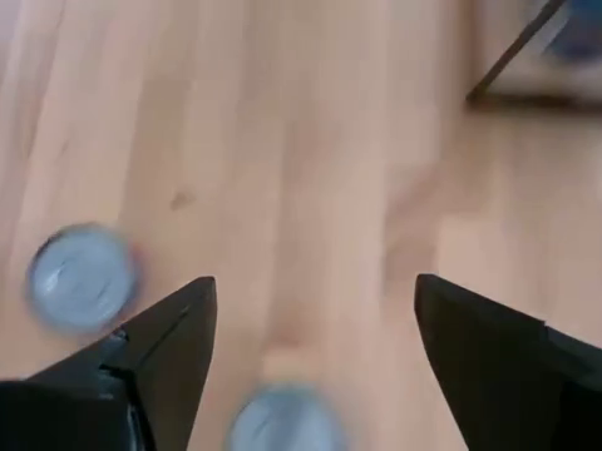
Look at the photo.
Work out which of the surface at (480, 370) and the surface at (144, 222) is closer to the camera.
surface at (480, 370)
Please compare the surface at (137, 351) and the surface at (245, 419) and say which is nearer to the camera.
surface at (137, 351)
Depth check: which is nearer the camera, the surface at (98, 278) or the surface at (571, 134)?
surface at (98, 278)
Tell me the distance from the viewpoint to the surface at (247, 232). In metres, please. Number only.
0.361
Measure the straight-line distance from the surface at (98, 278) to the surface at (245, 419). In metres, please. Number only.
0.162
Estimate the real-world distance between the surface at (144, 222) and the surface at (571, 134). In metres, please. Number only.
0.400
